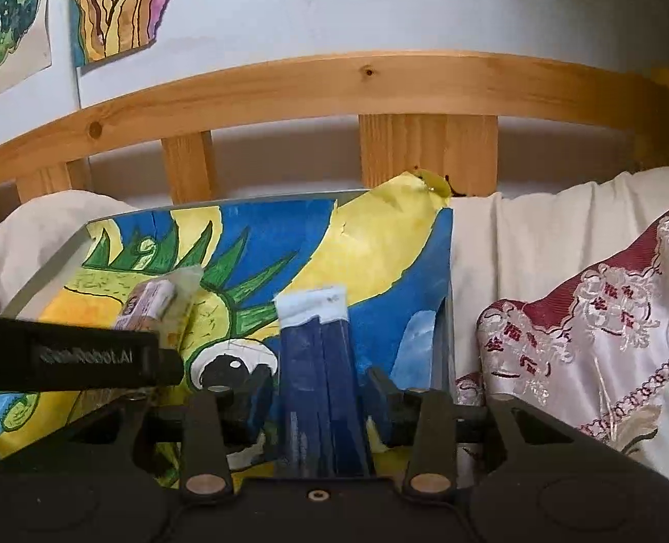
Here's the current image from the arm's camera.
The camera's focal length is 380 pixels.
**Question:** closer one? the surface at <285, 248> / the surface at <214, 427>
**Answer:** the surface at <214, 427>

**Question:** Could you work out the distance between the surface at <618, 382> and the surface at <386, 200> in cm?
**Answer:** 18.7 cm

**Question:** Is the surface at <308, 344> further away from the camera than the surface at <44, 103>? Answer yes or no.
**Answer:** no

